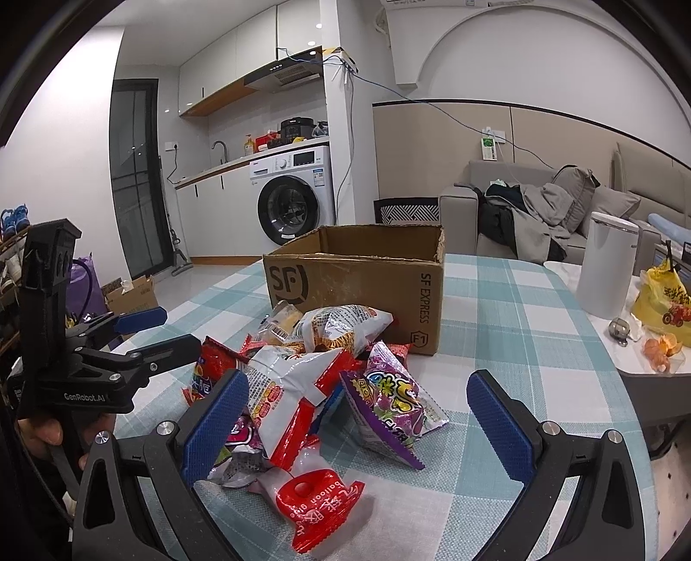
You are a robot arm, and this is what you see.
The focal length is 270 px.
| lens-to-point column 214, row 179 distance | 208cm |
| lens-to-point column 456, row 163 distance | 187cm |
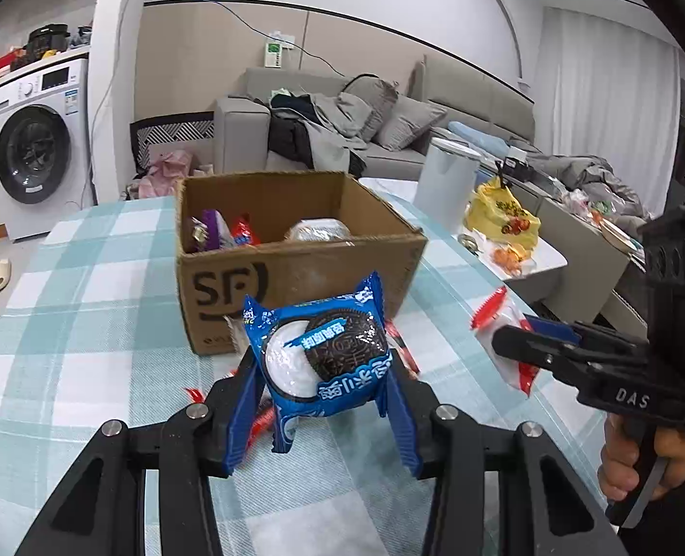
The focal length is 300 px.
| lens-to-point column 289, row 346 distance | 10cm |
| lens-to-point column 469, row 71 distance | 229cm |
